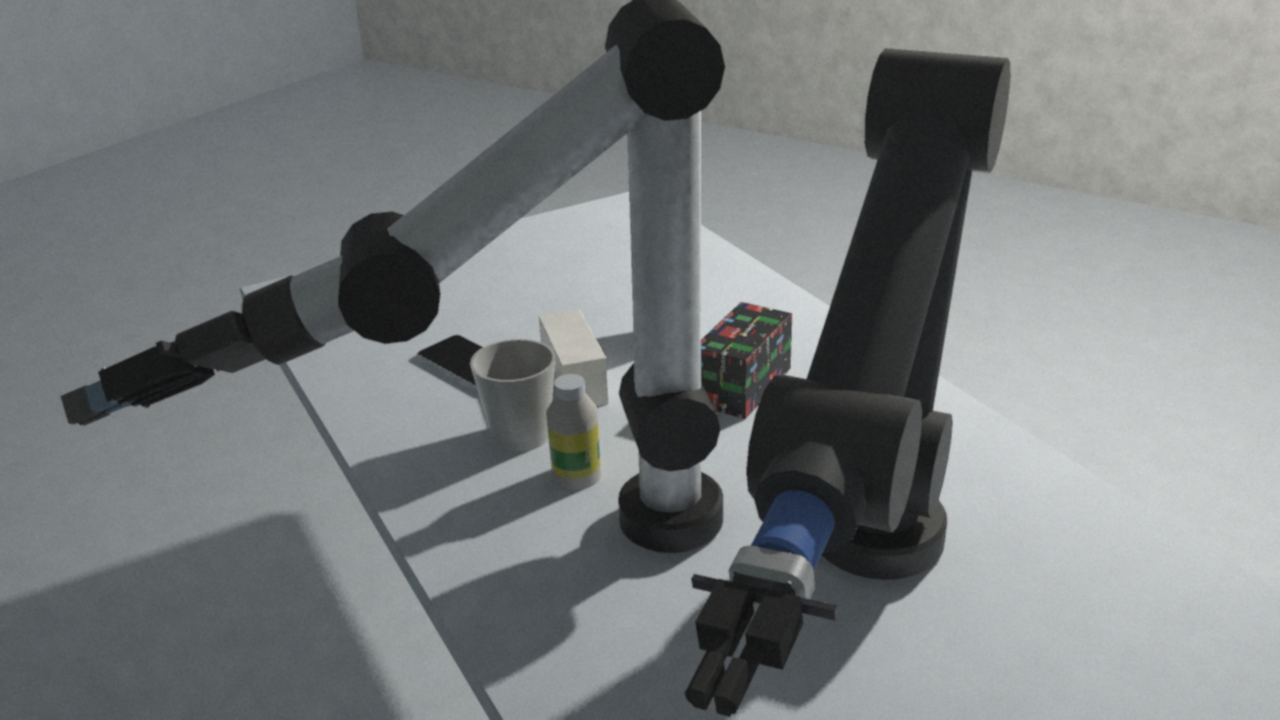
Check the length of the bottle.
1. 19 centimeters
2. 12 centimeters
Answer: 2. 12 centimeters
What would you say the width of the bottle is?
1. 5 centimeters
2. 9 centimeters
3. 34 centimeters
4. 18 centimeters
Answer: 1. 5 centimeters
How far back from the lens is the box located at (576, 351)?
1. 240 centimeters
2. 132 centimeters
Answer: 2. 132 centimeters
